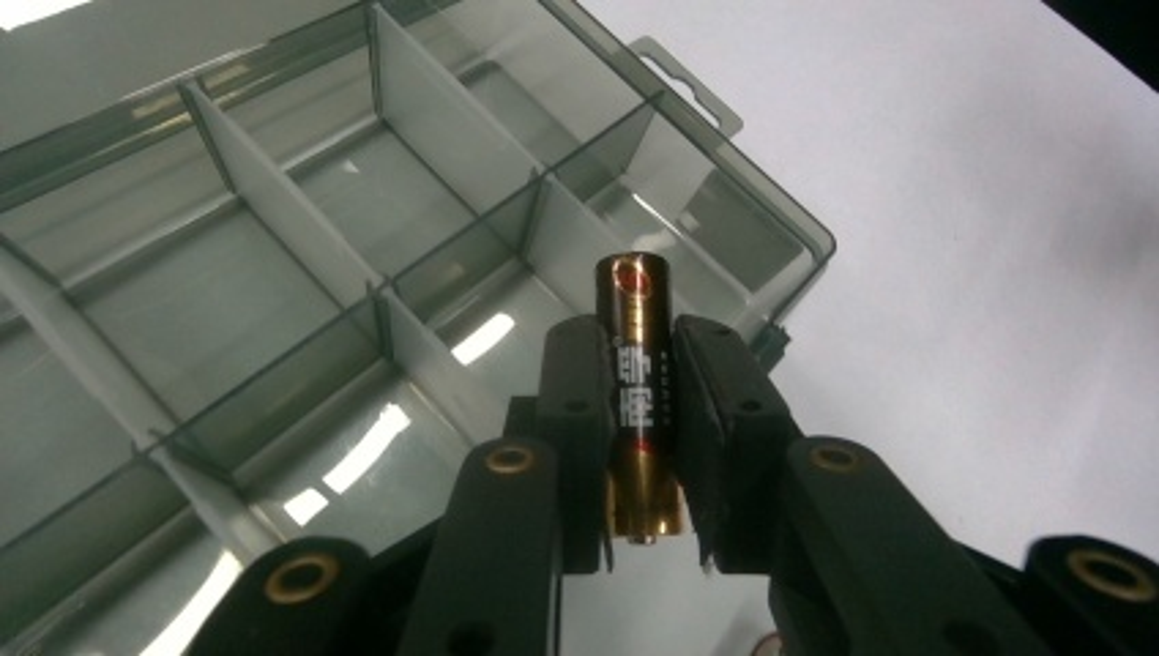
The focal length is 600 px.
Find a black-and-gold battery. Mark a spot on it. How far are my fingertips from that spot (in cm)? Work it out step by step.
Where the fingertips would meet: pixel (630, 367), depth: about 11.4 cm
Black-and-gold battery: pixel (632, 296), depth: about 9.3 cm
Forward = object depth - fingertip depth = 9.3 - 11.4 = -2.1 cm
Right of the fingertips: about -0.1 cm
Down from the fingertips: about -1.2 cm
Total distance = sqrt(forward^2 + right^2 + down^2) = sqrt((-2.1)^2 + (-0.1)^2 + (-1.2)^2) = 2.4 cm
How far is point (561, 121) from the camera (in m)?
0.200
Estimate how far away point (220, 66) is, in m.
0.131
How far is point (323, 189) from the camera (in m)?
0.169
